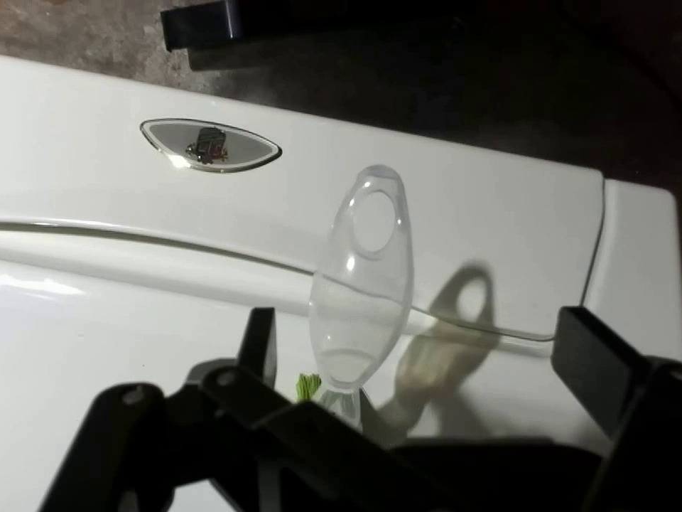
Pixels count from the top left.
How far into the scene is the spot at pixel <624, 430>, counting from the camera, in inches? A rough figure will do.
4 inches
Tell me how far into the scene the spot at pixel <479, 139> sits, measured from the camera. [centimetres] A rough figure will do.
122 centimetres
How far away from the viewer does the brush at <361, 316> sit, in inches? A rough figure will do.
13 inches
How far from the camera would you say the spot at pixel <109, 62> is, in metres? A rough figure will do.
1.15 metres
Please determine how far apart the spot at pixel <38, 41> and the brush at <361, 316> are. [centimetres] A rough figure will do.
118 centimetres
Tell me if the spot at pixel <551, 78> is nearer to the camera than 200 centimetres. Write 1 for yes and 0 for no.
1
